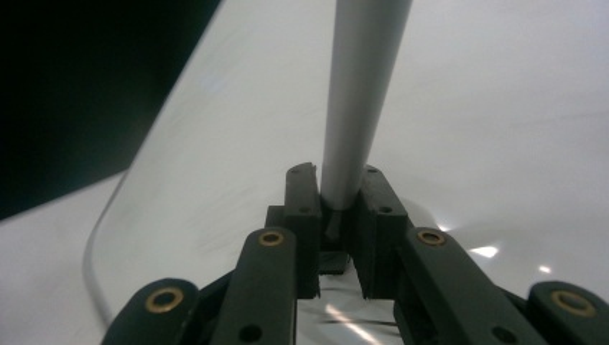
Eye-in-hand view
Report the depth value at the barrel @ (x=359, y=94).
Answer:
2.3 in.
Looking at this photo, what's the depth of point (x=69, y=286)?
Answer:
10.4 in.
am i right that point (x=276, y=189) is further from camera than point (x=573, y=207)
Answer:
Yes.
